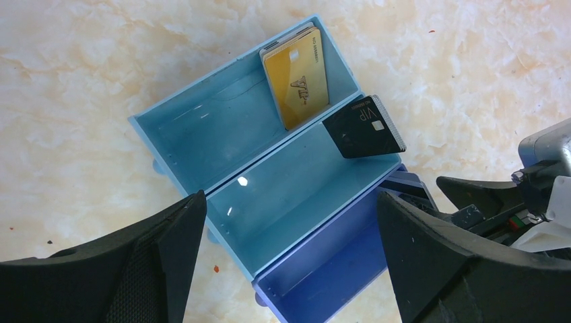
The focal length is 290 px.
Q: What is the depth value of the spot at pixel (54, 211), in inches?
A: Around 10.0 inches.
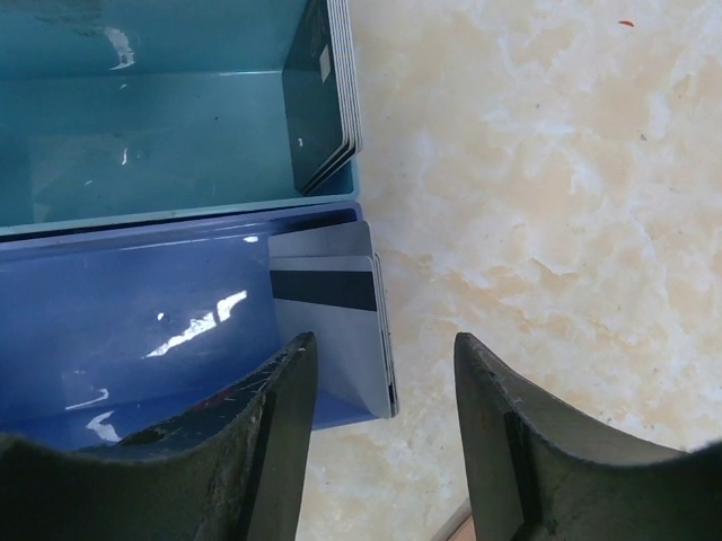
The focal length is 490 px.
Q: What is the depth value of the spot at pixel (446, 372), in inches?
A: Around 9.5 inches.
